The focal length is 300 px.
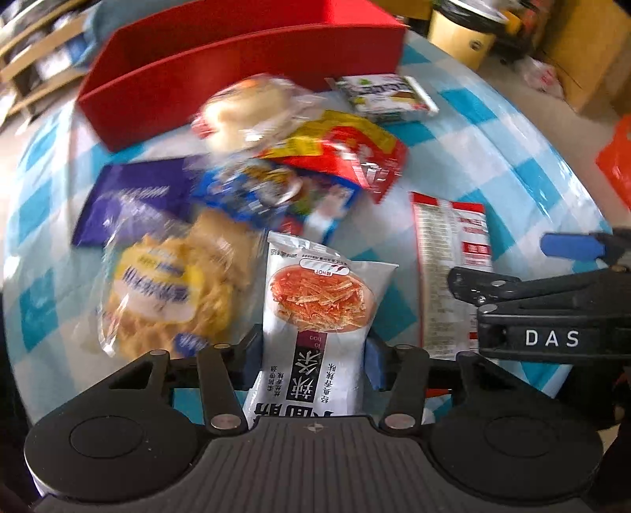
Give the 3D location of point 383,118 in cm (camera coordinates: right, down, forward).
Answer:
(5.4, -11.7, 20.8)

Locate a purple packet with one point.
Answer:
[130,197]

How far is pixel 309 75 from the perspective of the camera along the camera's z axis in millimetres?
209

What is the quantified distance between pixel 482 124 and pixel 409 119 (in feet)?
0.302

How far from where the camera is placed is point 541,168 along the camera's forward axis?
8.84 inches

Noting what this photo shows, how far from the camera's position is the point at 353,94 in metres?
0.209

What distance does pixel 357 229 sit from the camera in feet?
0.606

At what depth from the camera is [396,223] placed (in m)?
0.187

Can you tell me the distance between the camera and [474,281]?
5.16 inches

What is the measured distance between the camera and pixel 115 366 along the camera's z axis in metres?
0.146

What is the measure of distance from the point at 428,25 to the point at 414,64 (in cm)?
85.3

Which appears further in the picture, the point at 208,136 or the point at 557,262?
the point at 557,262

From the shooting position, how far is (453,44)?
67.3 centimetres

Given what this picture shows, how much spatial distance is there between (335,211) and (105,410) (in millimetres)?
153

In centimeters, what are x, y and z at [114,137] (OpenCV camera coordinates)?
(-16.6, -10.6, 18.5)

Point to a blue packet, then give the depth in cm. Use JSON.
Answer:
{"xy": [272, 193], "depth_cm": 16.5}

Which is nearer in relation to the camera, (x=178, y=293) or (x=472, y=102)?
(x=178, y=293)

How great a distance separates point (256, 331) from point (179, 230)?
0.225 feet

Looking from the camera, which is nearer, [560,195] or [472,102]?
[560,195]

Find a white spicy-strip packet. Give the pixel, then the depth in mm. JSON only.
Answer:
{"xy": [319, 315], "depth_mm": 135}

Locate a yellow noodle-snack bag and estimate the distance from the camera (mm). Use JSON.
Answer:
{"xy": [169, 292], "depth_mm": 134}
